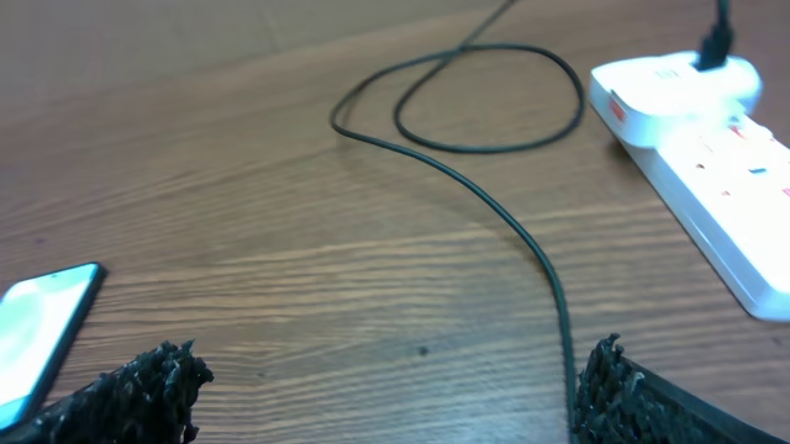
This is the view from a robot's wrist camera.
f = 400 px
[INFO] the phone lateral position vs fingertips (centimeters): 24.4 to the left
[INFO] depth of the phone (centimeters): 27.9
